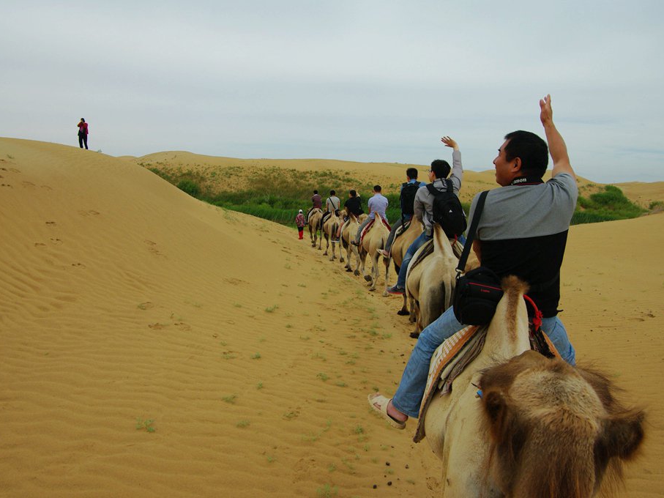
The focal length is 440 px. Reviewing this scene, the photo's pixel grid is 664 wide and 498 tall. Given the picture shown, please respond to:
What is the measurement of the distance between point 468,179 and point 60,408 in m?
63.3

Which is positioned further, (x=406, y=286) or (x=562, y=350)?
(x=406, y=286)

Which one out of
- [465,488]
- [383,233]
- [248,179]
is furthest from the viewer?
[248,179]

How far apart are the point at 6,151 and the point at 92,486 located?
13010mm

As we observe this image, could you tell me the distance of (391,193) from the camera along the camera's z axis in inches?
1849

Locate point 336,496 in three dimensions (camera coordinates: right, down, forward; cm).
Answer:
(4, 226, 405)

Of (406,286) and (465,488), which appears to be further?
(406,286)

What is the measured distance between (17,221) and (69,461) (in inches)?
282

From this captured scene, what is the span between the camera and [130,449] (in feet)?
13.9

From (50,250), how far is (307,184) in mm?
45672

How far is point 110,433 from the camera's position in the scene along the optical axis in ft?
14.5

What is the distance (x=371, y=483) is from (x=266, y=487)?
1.01 m

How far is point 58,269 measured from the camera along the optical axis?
8.26 meters

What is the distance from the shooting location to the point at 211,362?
6.30 metres

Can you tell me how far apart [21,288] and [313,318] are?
5219mm

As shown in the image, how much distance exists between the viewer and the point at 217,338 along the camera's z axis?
23.7 ft

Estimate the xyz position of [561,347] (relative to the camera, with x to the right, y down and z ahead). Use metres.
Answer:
(1.51, 0.65, 2.92)

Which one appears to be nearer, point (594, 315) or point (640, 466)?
point (640, 466)

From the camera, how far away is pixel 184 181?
5352 cm

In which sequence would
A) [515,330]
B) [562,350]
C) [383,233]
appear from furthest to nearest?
[383,233] > [562,350] > [515,330]

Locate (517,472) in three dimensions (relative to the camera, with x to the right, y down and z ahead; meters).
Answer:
(0.66, 0.79, 1.57)

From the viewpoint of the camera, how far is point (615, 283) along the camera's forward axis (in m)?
11.9

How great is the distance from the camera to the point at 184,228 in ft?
43.5
